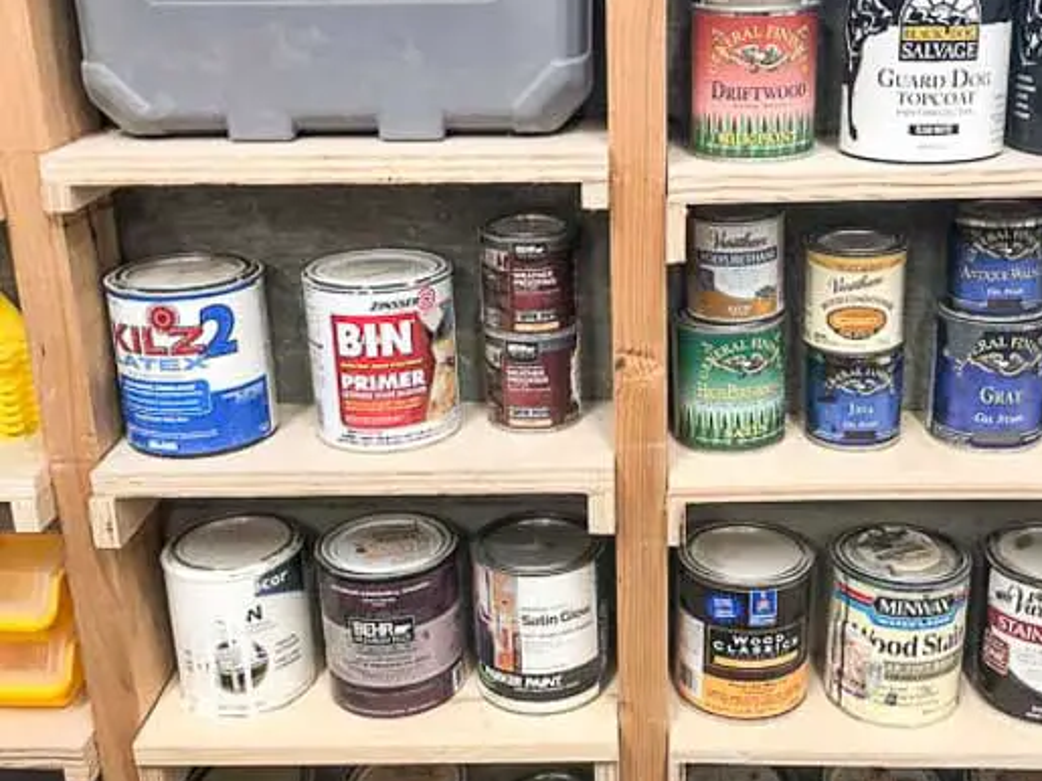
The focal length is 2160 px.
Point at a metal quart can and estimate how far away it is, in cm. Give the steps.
Pixel: (193, 353)
Edges: (177, 253), (207, 454)
Size in the image = √((207 − 177)² + (454 − 253)²) = 203 px
Physical size ≈ 13.2 cm
Distance from the camera = focal length × physical size / size in the image = 2160 × 13.2 / 203 = 140.5 cm
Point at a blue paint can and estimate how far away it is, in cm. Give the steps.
Pixel: (990, 377)
Edges: (978, 448), (1000, 316)
Size in the image = √((1000 − 978)² + (448 − 316)²) = 134 px
Physical size ≈ 8.9 cm
Distance from the camera = focal length × physical size / size in the image = 2160 × 8.9 / 134 = 143.5 cm
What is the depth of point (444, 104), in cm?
134.7
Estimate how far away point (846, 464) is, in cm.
143.7
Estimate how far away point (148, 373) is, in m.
1.40
